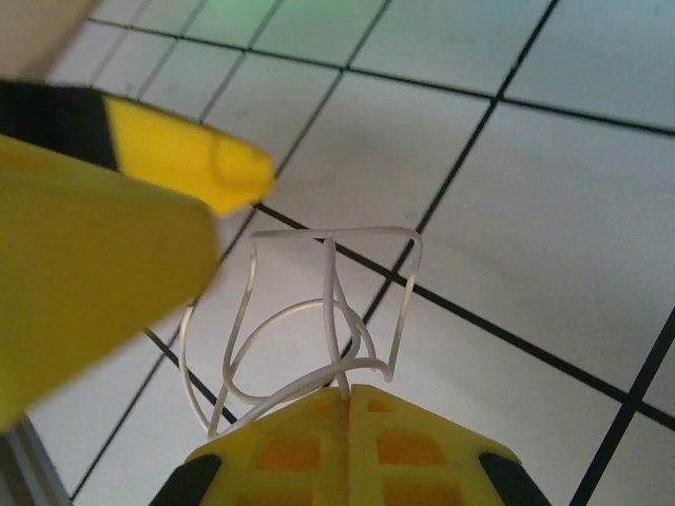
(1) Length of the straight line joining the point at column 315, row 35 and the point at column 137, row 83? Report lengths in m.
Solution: 0.189m
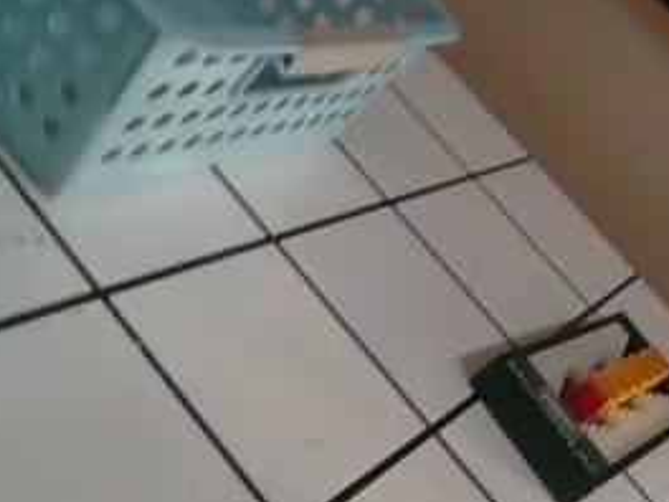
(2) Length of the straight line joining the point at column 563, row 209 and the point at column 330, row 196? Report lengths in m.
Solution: 0.222m
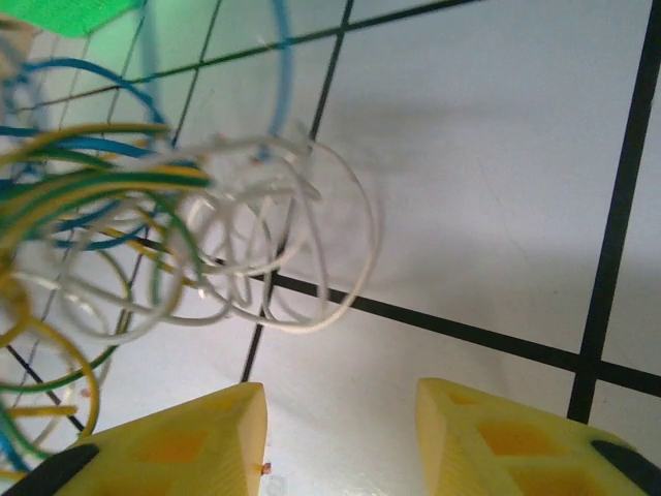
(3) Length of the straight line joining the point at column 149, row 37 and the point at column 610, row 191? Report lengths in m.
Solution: 0.289m
